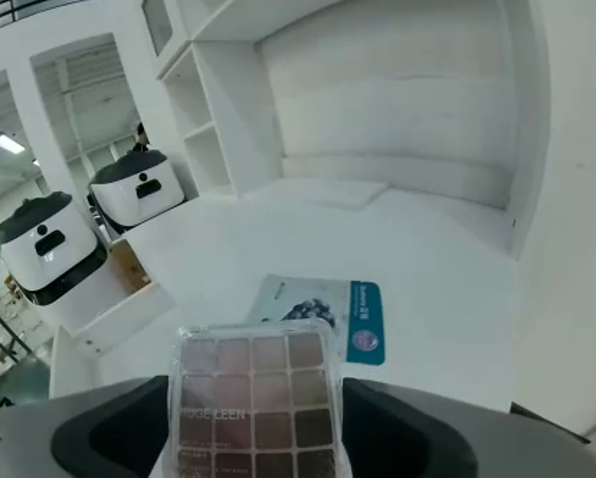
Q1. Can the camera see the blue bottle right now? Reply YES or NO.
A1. NO

